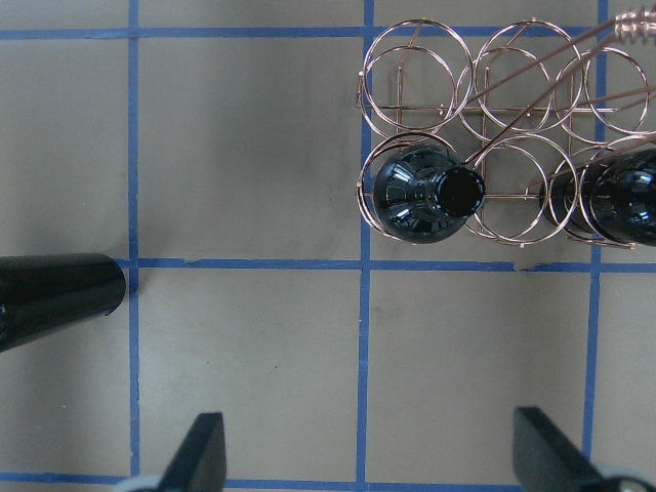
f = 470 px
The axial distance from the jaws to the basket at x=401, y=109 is 34.0 centimeters.
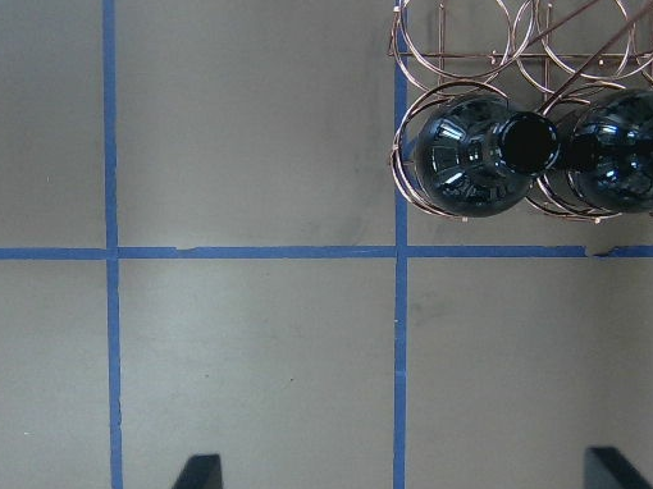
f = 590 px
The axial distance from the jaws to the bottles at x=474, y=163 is 14.6 centimeters.
